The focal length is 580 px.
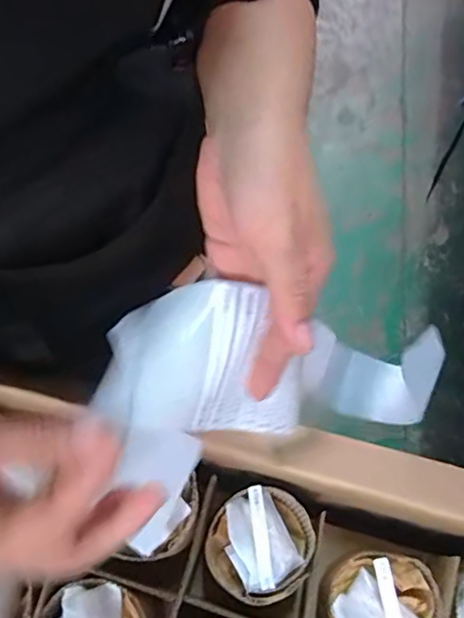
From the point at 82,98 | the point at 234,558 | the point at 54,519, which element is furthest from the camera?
the point at 234,558

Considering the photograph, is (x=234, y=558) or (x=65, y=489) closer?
(x=65, y=489)

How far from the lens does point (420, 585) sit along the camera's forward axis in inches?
16.28

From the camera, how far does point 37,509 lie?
234 millimetres

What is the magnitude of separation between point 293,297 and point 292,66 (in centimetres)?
11.2

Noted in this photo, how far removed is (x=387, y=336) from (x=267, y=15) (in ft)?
3.506

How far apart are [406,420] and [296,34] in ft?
1.880

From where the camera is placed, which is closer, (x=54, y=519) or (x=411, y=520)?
(x=54, y=519)

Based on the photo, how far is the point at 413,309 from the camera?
1.294 m

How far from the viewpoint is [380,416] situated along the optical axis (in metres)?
0.772

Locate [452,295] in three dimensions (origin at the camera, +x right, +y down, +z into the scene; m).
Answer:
(0.489, -0.026, 1.269)

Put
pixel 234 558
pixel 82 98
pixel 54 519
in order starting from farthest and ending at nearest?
1. pixel 234 558
2. pixel 82 98
3. pixel 54 519

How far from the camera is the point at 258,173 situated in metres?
0.273

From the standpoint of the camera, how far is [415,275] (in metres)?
1.340

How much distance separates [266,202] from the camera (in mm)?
271

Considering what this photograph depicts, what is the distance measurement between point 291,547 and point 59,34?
358mm

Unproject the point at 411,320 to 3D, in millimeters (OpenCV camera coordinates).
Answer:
(404, 29, 1283)

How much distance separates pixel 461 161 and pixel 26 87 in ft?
4.433

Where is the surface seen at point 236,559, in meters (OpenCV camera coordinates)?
(0.004, 0.187, 0.413)

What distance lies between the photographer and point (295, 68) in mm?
292

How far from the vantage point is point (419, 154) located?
1.431m

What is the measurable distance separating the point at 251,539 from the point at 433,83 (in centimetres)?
142.1
